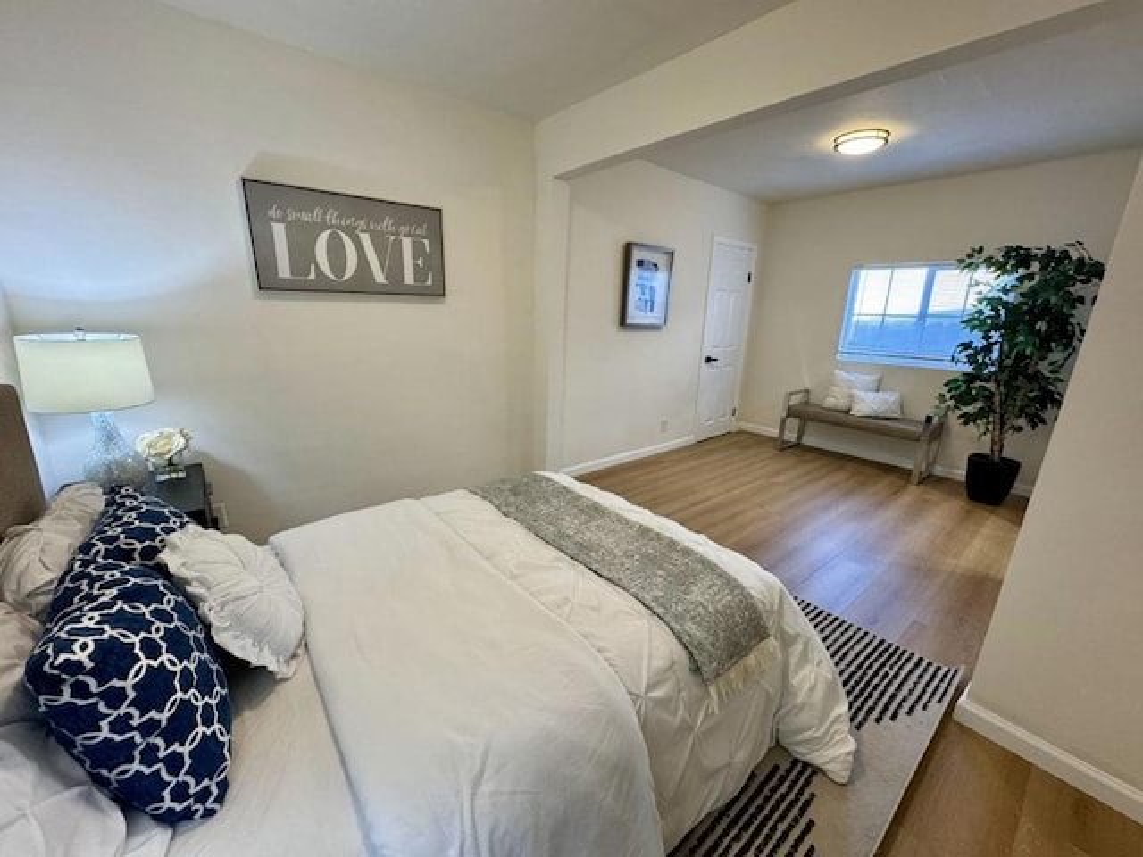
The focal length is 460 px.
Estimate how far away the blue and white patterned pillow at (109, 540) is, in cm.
100.6
